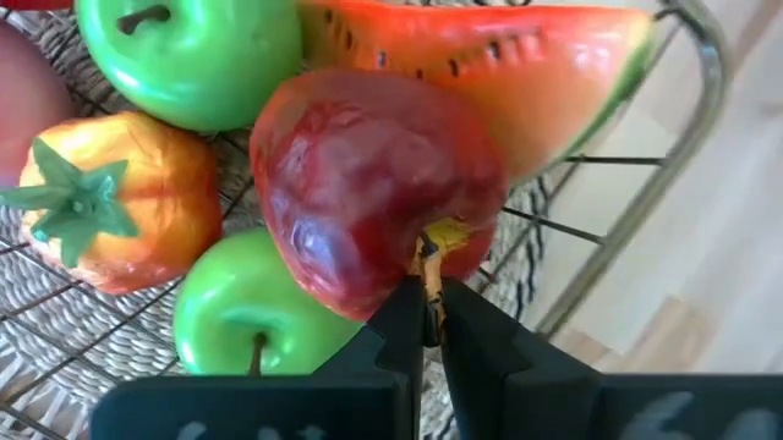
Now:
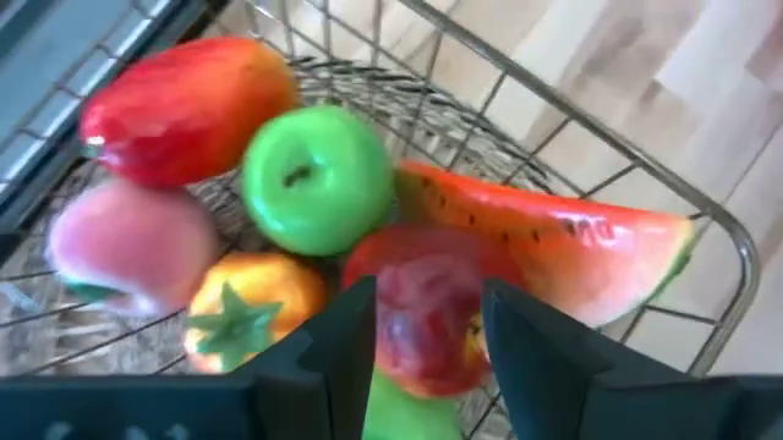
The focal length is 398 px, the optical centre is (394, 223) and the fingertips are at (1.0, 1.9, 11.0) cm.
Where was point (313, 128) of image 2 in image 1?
out of view
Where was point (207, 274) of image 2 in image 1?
[35, 138]
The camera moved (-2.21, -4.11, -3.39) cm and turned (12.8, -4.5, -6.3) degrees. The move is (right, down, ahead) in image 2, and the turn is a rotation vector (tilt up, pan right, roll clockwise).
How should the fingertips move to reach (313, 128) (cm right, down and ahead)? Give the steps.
Same point in image 1: out of view, so can't triangulate
Depth ~ 18.0 cm
Right of the camera = (x - centre x) * depth / focal length = (313 - 394) * 18.0 / 398 = -3.7 cm
Down from the camera = (y - centre y) * depth / focal length = (128 - 223) * 18.0 / 398 = -4.3 cm
From the fingertips = (right, down, depth) - fingertips = (-3.7, -4.3, 18.0) - (1.0, 1.9, 11.0) = (-4.7, -6.2, 7.0) cm
Between the fingers? no
